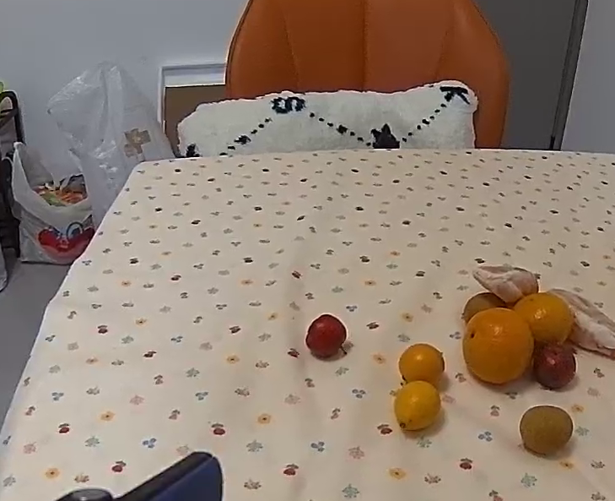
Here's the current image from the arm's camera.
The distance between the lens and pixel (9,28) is 178.0 centimetres.
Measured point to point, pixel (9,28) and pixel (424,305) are 189.0 centimetres apart.
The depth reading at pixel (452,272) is 45.0 centimetres.
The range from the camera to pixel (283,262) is 46.2 centimetres.
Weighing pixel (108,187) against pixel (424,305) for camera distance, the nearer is pixel (424,305).
